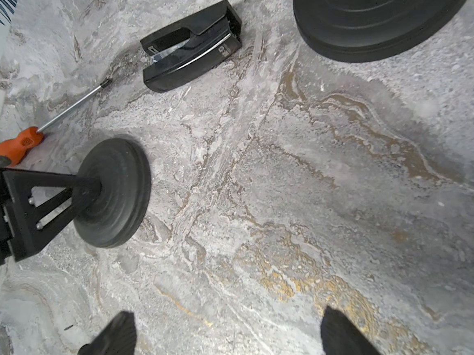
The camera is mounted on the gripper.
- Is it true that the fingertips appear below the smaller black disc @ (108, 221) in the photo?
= Yep.
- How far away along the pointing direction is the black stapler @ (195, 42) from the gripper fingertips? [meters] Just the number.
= 0.20
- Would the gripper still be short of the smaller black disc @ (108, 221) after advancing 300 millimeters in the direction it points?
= Nope.
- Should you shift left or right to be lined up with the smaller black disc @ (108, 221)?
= left
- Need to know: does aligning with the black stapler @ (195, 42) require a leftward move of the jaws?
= Yep.
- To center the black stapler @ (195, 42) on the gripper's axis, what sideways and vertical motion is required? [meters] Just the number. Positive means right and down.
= -0.03, -0.07
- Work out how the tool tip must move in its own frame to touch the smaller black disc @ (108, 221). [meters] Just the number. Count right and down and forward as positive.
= -0.12, 0.07, 0.16
